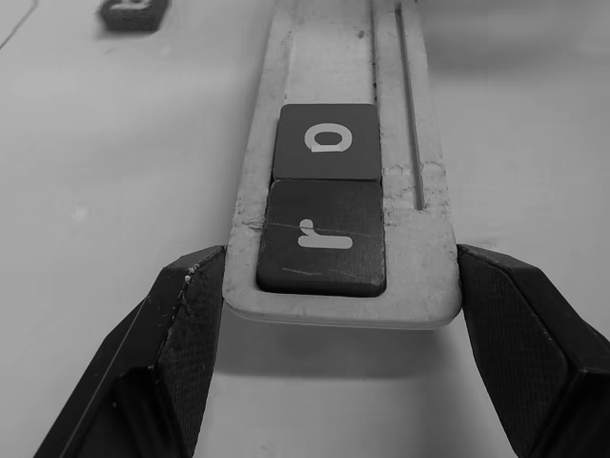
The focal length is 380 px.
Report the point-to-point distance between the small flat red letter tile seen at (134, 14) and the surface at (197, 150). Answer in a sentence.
The small flat red letter tile seen at (134, 14) and the surface at (197, 150) are 9.6cm apart.

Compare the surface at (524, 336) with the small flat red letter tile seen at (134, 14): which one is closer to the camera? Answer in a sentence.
From the camera's viewpoint, the closer of the surface at (524, 336) and the small flat red letter tile seen at (134, 14) is the surface at (524, 336).

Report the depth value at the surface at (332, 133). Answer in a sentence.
The distance between the lens and the surface at (332, 133) is 11.2cm.

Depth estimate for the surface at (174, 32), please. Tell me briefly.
From the lens, the surface at (174, 32) is about 17.7cm away.

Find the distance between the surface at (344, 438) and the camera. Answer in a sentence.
Relative to the camera, the surface at (344, 438) sits at a depth of 9.2cm.

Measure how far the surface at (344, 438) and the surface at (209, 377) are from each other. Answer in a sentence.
The segment joining the surface at (344, 438) and the surface at (209, 377) has a length of 3.7cm.

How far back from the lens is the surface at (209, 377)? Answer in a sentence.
The photo places the surface at (209, 377) at a depth of 8.3cm.

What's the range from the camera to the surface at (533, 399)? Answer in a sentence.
Relative to the camera, the surface at (533, 399) sits at a depth of 6.6cm.

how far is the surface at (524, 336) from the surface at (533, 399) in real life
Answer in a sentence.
The distance from the surface at (533, 399) to the surface at (524, 336) is 1.1cm.

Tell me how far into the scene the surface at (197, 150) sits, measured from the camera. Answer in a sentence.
The distance between the lens and the surface at (197, 150) is 14.0cm.

